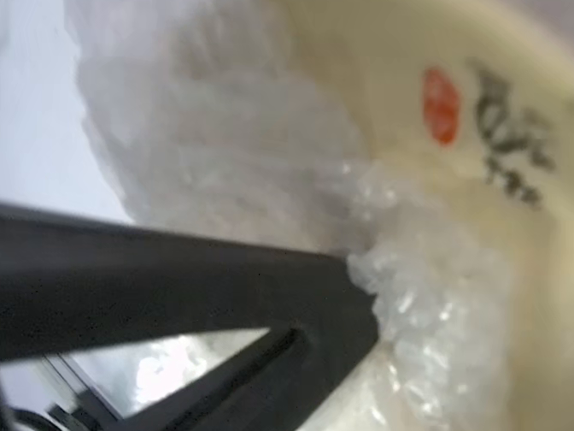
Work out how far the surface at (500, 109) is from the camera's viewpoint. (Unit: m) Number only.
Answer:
0.078
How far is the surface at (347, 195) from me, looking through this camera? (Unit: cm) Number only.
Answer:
10.2
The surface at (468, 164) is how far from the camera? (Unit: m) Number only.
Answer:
0.085
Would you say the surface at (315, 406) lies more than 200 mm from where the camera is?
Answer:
No
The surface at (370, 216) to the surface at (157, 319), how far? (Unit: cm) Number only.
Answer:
3.8
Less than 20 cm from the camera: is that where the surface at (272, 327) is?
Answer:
Yes
